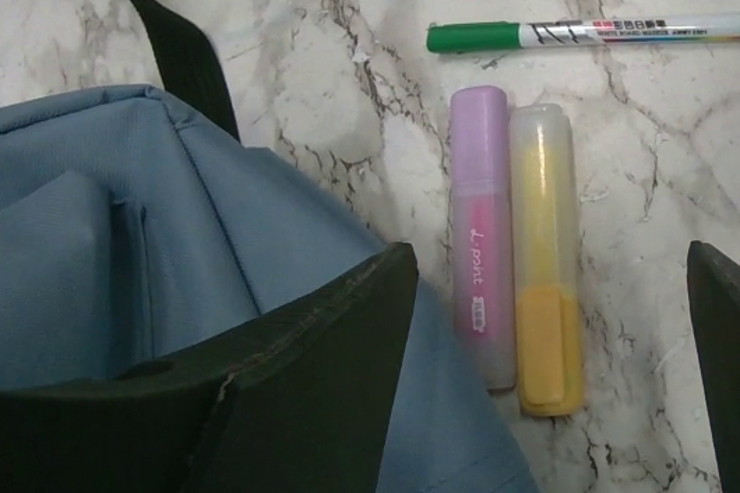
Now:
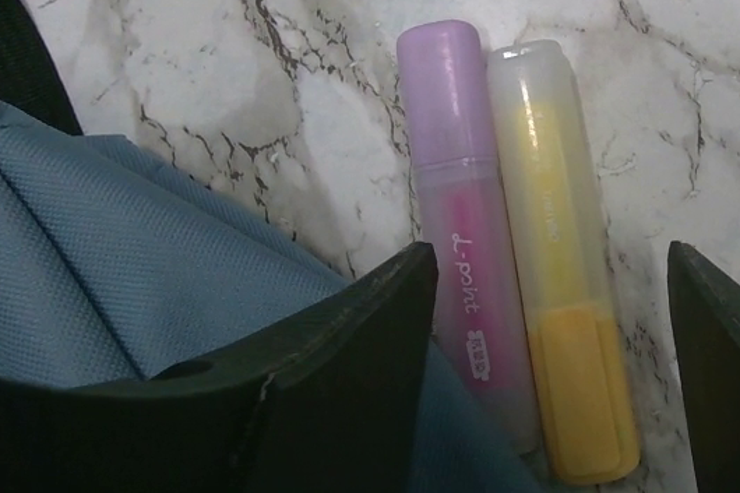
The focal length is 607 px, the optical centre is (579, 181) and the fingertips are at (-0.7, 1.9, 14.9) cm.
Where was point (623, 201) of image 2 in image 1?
[595, 220]
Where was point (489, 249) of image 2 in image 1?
[495, 242]
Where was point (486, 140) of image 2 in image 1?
[502, 168]
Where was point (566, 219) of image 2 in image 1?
[550, 228]
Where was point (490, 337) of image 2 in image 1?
[488, 302]
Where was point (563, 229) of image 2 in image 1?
[547, 235]
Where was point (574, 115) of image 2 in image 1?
[567, 157]
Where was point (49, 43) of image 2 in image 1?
[229, 84]
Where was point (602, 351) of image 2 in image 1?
[562, 321]
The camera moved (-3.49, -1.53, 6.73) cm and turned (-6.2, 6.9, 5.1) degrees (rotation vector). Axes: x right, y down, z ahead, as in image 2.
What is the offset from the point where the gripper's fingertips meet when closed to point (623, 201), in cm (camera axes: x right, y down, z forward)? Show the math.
Match in image 1: (595, 220)
Lens distortion: small
Without the rotation = (595, 220) rotated by (6.2, -6.9, -5.1) degrees = (522, 156)
Shift in x = 522 - 623 = -101 px
Pixels from centre = 522 - 579 = -57 px
Depth = (focal length * move right - pixels from centre * move ahead) / shift = (607 * (-3.49) - (-57) * 6.73) / (-101) = (-2118.43 - (-383.61)) / (-101) = -1734.82 / (-101) = 17.2 cm
Right of the camera = (x - centre x) * depth / focal length = (623 - 579) * 17.2 / 607 = 1.2 cm
Down from the camera = (y - centre y) * depth / focal length = (201 - 181) * 17.2 / 607 = 0.6 cm
Offset = (right, down, depth) - fingertips = (1.2, 0.6, 17.2) - (-0.7, 1.9, 14.9) = (1.9, -1.3, 2.3) cm
Is that point where the fingertips would close? no
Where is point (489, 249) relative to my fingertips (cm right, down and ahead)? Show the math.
Match in image 1: (495, 242)
Lens distortion: small
Without the rotation = (495, 242) rotated by (6.2, -6.9, -5.1) degrees = (423, 187)
Shift in x = 423 - 489 = -66 px
Pixels from centre = 423 - 579 = -156 px
Depth = (focal length * move right - pixels from centre * move ahead) / shift = (607 * (-3.49) - (-156) * 6.73) / (-66) = (-2118.43 - (-1049.88)) / (-66) = -1068.55 / (-66) = 16.2 cm
Right of the camera = (x - centre x) * depth / focal length = (489 - 579) * 16.2 / 607 = -2.4 cm
Down from the camera = (y - centre y) * depth / focal length = (249 - 181) * 16.2 / 607 = 1.8 cm
Offset = (right, down, depth) - fingertips = (-2.4, 1.8, 16.2) - (-0.7, 1.9, 14.9) = (-1.7, -0.1, 1.3) cm
Is that point where the fingertips would close? maybe
